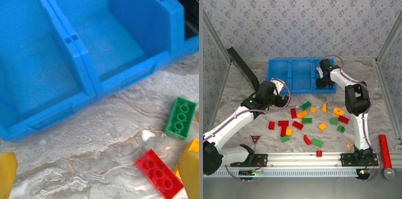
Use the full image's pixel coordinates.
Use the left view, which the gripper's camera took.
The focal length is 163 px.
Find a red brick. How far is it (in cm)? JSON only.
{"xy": [159, 173], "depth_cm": 23.2}
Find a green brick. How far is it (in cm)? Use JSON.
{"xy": [181, 118], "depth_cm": 26.4}
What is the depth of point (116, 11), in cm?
36.4
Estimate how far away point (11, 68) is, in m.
0.349
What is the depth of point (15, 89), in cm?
32.9
